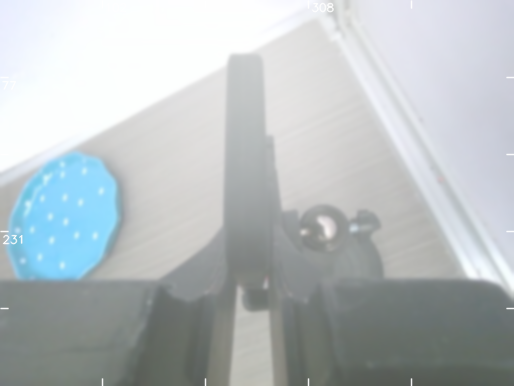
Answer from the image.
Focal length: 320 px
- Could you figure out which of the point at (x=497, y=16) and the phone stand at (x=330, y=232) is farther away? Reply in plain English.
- The phone stand at (x=330, y=232) is more distant.
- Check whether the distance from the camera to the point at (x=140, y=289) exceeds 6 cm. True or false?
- false
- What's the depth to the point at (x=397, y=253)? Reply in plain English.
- 31.9 cm from the camera.
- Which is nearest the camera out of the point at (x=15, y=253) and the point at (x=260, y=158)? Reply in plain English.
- The point at (x=260, y=158) is nearer.
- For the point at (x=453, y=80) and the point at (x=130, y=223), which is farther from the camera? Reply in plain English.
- The point at (x=130, y=223) lies farther out.
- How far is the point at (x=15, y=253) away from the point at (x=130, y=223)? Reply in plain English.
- Just about 18.5 cm.
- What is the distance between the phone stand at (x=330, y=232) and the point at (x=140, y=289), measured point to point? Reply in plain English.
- 25.1 cm or so.
